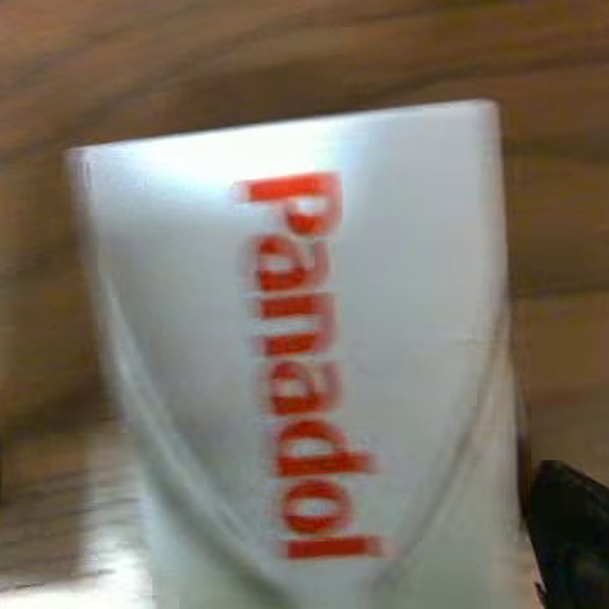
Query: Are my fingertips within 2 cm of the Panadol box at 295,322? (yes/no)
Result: no
